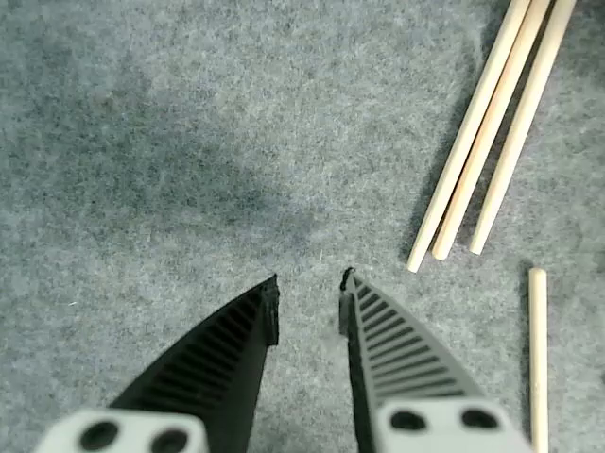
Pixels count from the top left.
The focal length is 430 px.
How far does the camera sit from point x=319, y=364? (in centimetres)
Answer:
About 16.8 centimetres
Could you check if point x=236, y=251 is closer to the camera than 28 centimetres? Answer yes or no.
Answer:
Yes
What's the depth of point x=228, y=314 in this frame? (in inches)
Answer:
About 4.3 inches
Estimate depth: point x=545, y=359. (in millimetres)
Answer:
About 158 millimetres
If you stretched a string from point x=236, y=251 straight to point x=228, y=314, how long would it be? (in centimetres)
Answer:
About 5.5 centimetres
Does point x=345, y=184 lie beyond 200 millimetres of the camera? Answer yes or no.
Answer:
No
